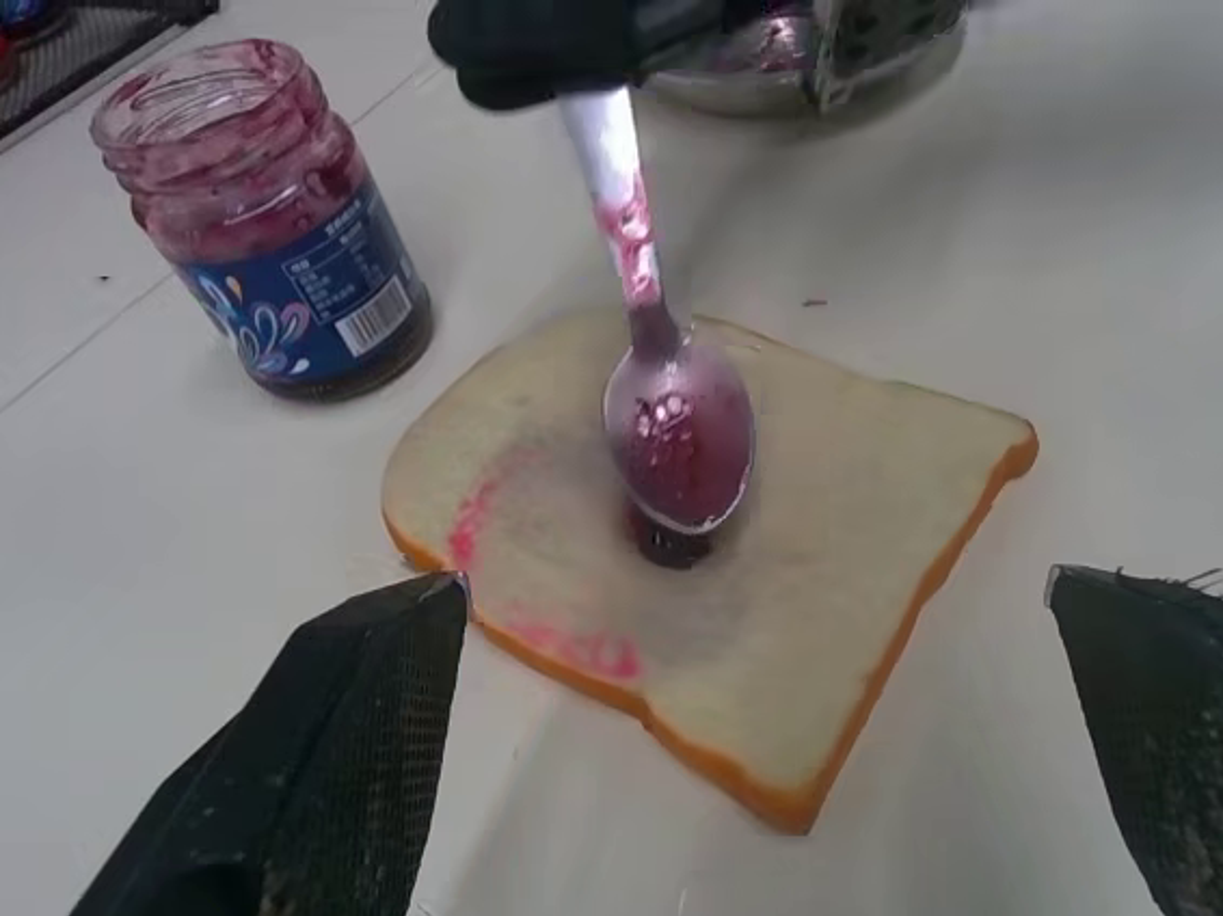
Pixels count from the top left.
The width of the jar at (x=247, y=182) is 53 mm.
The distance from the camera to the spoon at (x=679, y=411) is 157 mm.
